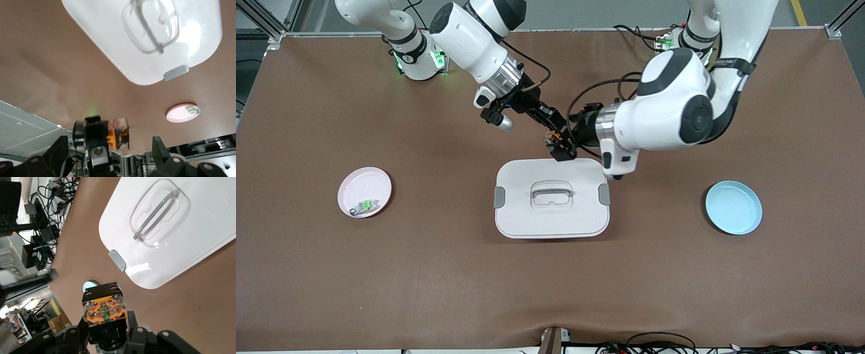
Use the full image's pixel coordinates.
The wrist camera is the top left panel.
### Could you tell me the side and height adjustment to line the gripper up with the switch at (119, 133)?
Right 1.0 centimetres, then up 1.9 centimetres

